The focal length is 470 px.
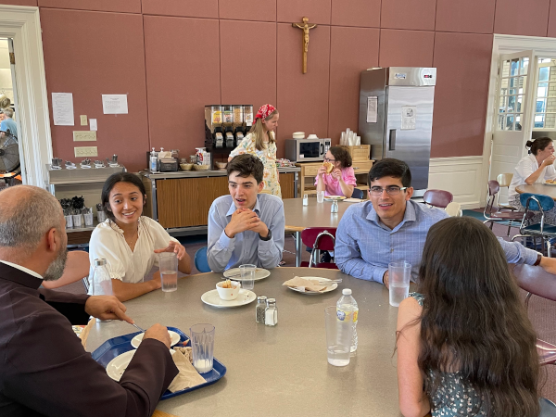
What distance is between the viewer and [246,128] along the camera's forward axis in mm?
6506

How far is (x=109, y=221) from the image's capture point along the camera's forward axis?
2439mm

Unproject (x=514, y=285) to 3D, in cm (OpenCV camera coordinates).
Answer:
(65, 21, 134)

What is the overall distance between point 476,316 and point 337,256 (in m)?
1.30

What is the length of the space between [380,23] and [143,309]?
6.83m

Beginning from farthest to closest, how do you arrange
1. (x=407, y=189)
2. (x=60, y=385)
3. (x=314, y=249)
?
(x=314, y=249), (x=407, y=189), (x=60, y=385)

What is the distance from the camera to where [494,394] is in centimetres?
129

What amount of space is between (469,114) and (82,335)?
26.7ft

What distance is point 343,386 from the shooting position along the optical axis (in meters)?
1.44

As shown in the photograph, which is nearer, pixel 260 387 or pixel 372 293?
pixel 260 387

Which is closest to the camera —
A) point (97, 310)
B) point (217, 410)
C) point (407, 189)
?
point (217, 410)

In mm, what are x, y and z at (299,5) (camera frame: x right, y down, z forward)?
(315, -2985, 6951)

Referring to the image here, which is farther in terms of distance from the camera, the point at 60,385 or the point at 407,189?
the point at 407,189

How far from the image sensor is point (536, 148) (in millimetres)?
5987

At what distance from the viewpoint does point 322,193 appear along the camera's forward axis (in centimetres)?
462

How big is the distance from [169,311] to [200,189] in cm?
430

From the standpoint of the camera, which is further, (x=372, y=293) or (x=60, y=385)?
(x=372, y=293)

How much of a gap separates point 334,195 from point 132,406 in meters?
3.86

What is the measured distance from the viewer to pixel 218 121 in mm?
6360

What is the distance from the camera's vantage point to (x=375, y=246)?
2558mm

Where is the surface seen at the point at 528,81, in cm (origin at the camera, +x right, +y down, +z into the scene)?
(402, -205, 778)

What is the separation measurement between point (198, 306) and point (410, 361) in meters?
1.03

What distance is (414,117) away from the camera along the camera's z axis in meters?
7.34
